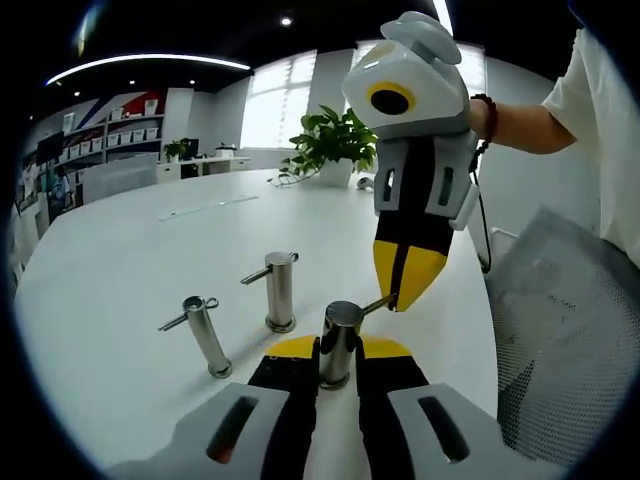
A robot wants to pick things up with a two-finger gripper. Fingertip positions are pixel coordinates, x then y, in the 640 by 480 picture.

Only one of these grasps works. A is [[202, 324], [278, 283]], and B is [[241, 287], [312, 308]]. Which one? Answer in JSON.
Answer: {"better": "B", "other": "finger_hits_object"}

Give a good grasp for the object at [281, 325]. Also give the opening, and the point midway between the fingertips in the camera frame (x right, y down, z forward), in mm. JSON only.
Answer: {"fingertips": [[233, 317], [302, 278]], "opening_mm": 71, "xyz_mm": [-47, 39, 151]}

